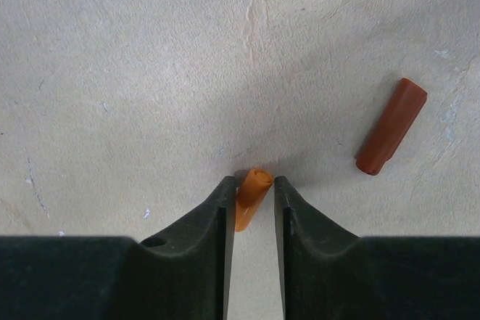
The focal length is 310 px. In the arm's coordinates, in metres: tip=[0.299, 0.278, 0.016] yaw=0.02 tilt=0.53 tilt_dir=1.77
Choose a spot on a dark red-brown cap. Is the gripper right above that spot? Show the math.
Dark red-brown cap: at (391, 126)
Where the gripper would land: (254, 183)
Offset right in the picture ≈ 0.058 m
Offset up in the picture ≈ 0.031 m
Picture right, in the arm's axes = (cos(yaw), sin(yaw)) = (cos(0.02), sin(0.02)) = (1.000, 0.020)
Picture up, in the arm's axes = (-sin(yaw), cos(yaw)) = (-0.020, 1.000)
Move = offset right · picture right + offset up · picture up = 0.058 · (1.000, 0.020) + 0.031 · (-0.020, 1.000) = (0.057, 0.032) m
New position = tip + move = (0.299, 0.278) + (0.057, 0.032) = (0.356, 0.310) m
Distance to move = √(0.057² + 0.032²) = 0.065 m
Lined up (within 0.02 m)? 0.065 ≥ 0.02, so no
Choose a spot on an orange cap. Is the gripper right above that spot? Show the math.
Orange cap: at (246, 207)
Where the gripper would land: (254, 183)
Offset right in the picture ≈ -0.004 m
Offset up in the picture ≈ -0.012 m
Picture right, in the arm's axes = (cos(yaw), sin(yaw)) = (cos(0.02), sin(0.02)) = (1.000, 0.020)
Picture up, in the arm's axes = (-sin(yaw), cos(yaw)) = (-0.020, 1.000)
Move = offset right · picture right + offset up · picture up = -0.004 · (1.000, 0.020) + (-0.012) · (-0.020, 1.000) = (-0.004, -0.012) m
New position = tip + move = (0.299, 0.278) + (-0.004, -0.012) = (0.295, 0.266) m
Distance to move = √((-0.004)² + (-0.012)²) = 0.013 m
Lined up (within 0.02 m)? 0.013 < 0.02, so yes
